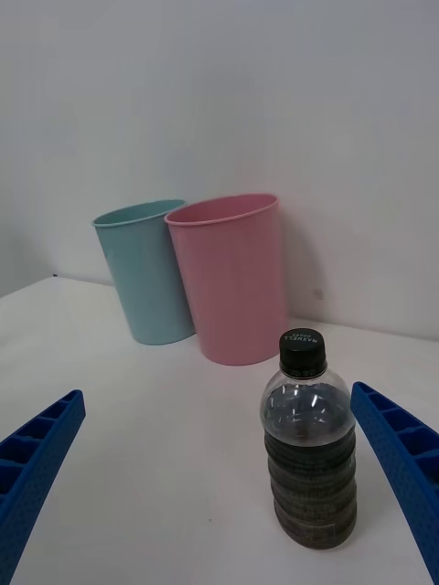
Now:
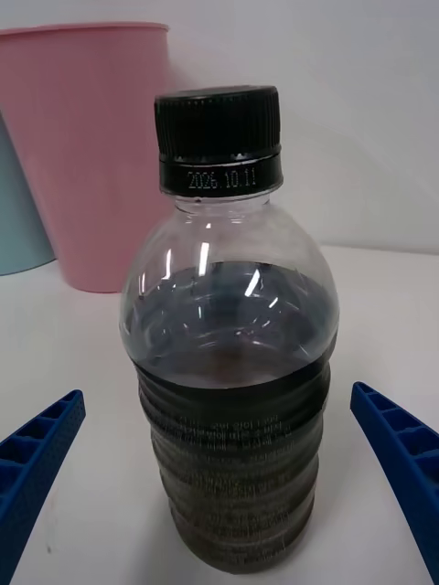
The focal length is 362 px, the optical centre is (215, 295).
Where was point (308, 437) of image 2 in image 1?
[342, 473]
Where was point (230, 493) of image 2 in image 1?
[304, 494]
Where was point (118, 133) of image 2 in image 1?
[246, 269]
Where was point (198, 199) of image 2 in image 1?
[293, 378]
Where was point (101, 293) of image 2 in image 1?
[226, 365]
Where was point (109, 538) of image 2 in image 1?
[240, 519]
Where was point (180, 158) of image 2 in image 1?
[287, 362]
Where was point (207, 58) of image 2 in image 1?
[305, 205]
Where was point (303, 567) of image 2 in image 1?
[347, 552]
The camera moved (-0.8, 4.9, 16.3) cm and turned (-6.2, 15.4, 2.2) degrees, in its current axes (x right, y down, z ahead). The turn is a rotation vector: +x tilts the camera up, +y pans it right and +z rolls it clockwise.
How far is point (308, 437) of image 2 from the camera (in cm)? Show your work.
In image 1: (342, 473)
Lens distortion: small
Corrected for the turn = (342, 473) rotated by (6.2, -15.4, -2.2) degrees = (242, 416)
Shift in x = 242 - 308 = -66 px
Pixels from centre = 242 - 215 = 27 px
Depth = (focal length * move right - pixels from centre * move ahead) / shift = (362 * (-0.8) - 27 * 16.3) / (-66) = (-289.6 - 440.1) / (-66) = -729.7 / (-66) = 11.1 cm
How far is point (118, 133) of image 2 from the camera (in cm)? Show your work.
In image 1: (246, 269)
Lens distortion: small
Corrected for the turn = (246, 269) rotated by (6.2, -15.4, -2.2) degrees = (146, 229)
Shift in y = 229 - 133 = 96 px
Pixels from centre = 229 - 295 = -66 px
Depth = (focal length * move down - pixels from centre * move ahead) / shift = (362 * 4.9 - (-66) * 16.3) / 96 = (1773.8 - (-1075.8)) / 96 = 2849.6 / 96 = 29.7 cm
